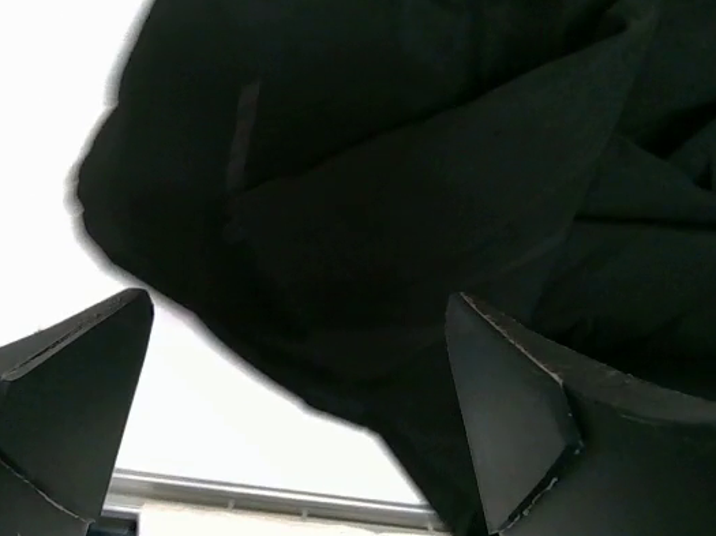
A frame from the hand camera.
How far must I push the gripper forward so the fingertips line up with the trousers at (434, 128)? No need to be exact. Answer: Around 0.07 metres.
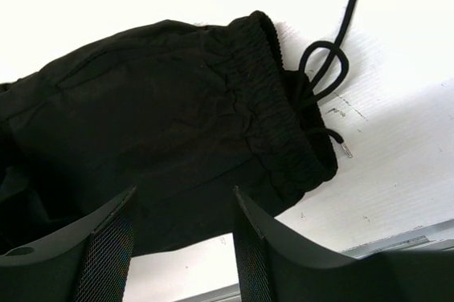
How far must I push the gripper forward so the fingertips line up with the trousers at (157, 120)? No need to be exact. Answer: Around 0.12 metres.
